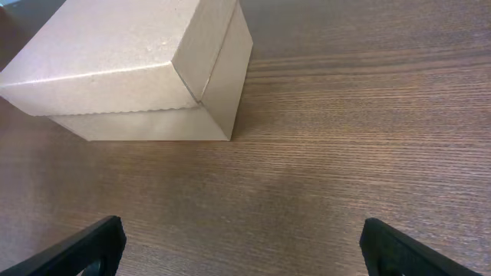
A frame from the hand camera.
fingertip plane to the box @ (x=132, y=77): 97 mm
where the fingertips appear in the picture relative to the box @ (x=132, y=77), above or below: Below
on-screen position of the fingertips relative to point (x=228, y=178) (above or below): Below
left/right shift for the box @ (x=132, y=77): Left by 76 mm
